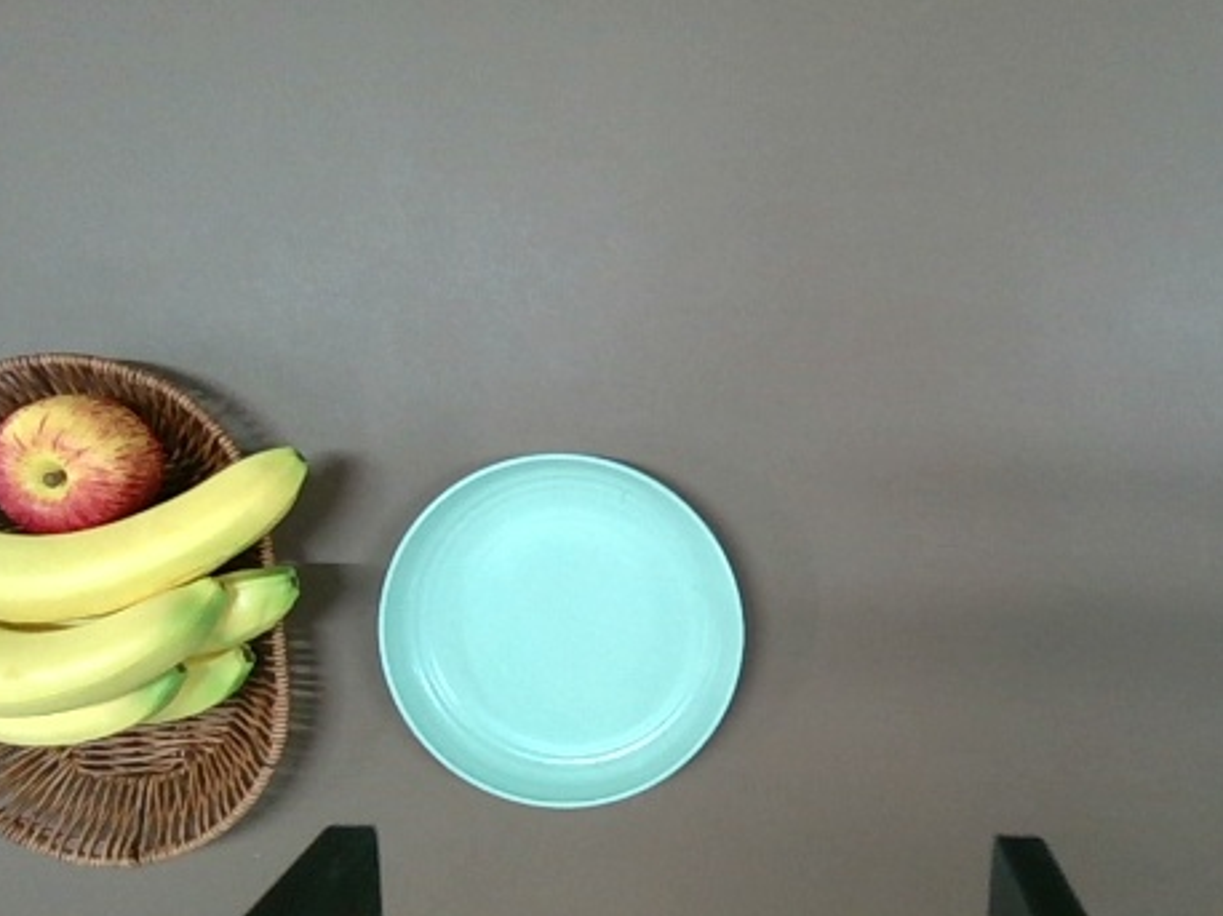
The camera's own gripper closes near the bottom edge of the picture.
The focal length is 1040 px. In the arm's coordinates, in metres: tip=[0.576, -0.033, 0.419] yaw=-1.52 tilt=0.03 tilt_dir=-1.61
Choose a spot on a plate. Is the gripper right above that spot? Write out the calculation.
Plate: at (564, 612)
Going straight down, the gripper lands at: (713, 551)
Error right in the picture ~ -0.084 m
Error up in the picture ~ -0.036 m
Picture right, in the arm's axes = (cos(yaw), sin(yaw)) = (cos(-1.52), sin(-1.52)) = (0.051, -0.999)
Picture up, in the arm's axes = (-sin(yaw), cos(yaw)) = (0.999, 0.051)
Move = error right * picture right + error up * picture up = -0.084 * (0.051, -0.999) + (-0.036) * (0.999, 0.051) = (-0.040, 0.082) m
New position = tip + move = (0.576, -0.033) + (-0.040, 0.082) = (0.536, 0.049) m
Length of the move = sqrt((-0.040)**2 + 0.082**2) = 0.091 m
Lined up (within 0.02 m)? 0.091 >= 0.02, so no
